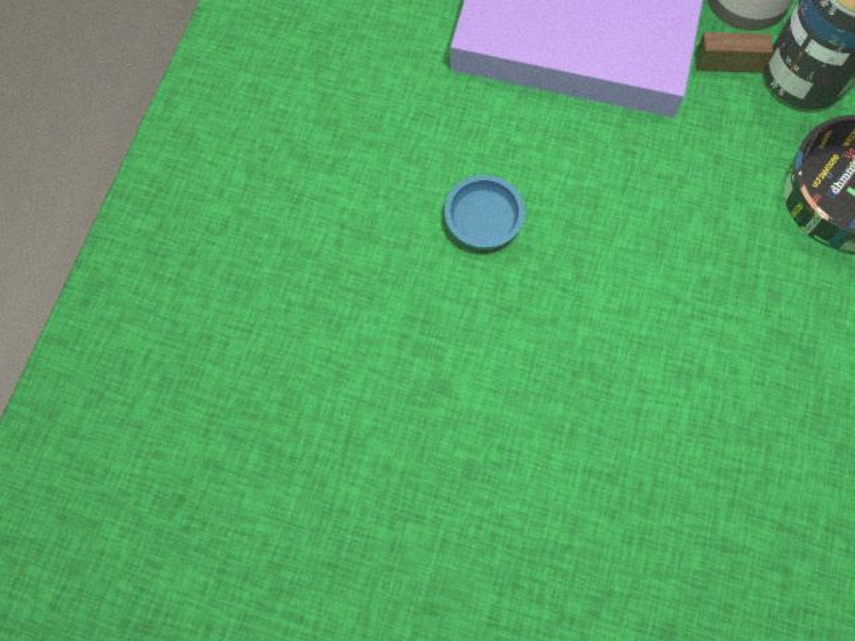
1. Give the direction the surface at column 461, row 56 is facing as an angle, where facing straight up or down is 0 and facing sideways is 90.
89°
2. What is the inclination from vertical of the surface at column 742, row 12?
1°
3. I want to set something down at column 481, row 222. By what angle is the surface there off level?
0°
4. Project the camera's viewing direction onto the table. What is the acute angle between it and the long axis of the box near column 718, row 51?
86°
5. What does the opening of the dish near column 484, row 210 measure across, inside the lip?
5 cm
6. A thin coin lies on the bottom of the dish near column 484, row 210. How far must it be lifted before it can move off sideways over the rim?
1 cm
